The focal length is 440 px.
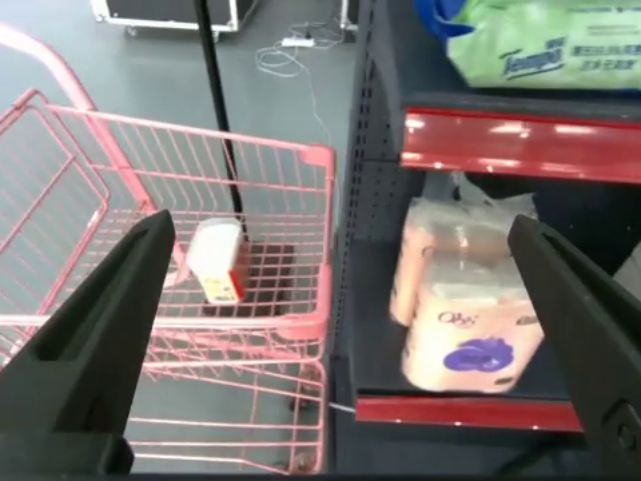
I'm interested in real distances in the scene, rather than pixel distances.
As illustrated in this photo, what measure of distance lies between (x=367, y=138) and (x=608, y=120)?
0.368m

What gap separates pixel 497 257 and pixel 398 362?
7.96 inches

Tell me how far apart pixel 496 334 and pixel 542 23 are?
1.113ft

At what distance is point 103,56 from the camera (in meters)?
2.182

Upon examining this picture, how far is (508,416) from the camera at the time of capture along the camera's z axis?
0.595m

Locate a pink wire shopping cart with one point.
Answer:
(186, 131)

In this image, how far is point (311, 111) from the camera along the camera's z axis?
6.360 feet

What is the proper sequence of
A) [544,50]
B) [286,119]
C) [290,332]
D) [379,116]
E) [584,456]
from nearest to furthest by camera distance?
[544,50], [290,332], [379,116], [584,456], [286,119]

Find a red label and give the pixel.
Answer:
(238,285)

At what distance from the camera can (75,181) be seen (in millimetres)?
1607

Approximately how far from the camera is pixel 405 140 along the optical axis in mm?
301

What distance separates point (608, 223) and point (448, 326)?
43.1 cm

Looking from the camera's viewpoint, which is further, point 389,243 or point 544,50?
point 389,243

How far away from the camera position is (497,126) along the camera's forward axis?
0.972 ft

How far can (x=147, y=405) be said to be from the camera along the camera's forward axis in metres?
0.985

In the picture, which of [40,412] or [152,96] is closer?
[40,412]

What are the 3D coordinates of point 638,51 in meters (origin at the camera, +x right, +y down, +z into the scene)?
(0.202, -0.120, 0.285)

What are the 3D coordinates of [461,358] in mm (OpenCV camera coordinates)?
(171, 143, 533)

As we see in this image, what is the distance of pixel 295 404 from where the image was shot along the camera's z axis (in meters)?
0.946
